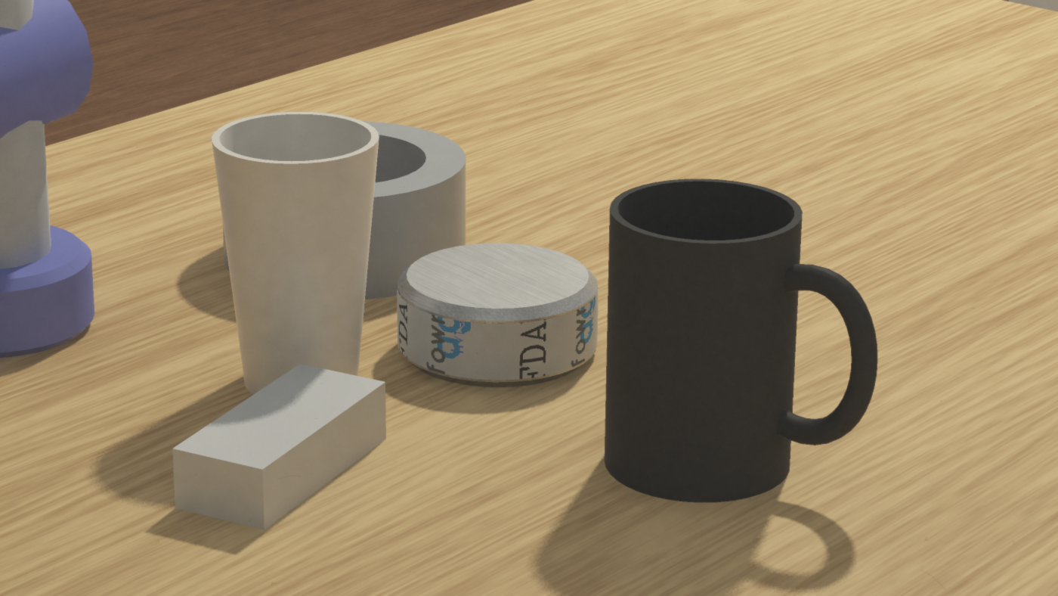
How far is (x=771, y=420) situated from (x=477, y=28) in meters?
0.651

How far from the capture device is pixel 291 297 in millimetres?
1075

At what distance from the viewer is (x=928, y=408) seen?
1098 mm

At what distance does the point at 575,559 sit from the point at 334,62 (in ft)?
2.087

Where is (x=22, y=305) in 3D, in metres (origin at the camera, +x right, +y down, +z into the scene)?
(-0.212, 0.003, 1.129)

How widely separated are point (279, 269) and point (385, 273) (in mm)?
138

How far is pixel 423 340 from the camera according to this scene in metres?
1.116

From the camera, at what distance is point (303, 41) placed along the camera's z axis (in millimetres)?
3817

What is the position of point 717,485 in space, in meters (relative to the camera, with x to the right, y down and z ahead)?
(0.071, 0.071, 1.012)

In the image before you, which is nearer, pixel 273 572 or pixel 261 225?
pixel 273 572

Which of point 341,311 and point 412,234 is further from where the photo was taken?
point 412,234

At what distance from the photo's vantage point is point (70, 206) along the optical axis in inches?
51.83

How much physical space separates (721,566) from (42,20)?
0.377m

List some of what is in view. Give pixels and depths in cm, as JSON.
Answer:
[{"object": "cup", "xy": [297, 237], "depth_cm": 106.3}, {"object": "block", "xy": [279, 445], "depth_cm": 100.0}]

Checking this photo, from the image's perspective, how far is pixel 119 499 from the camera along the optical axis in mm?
1012

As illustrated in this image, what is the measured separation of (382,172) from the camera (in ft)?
4.188

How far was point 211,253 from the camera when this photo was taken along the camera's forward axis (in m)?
1.257

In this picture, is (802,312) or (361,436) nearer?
(361,436)
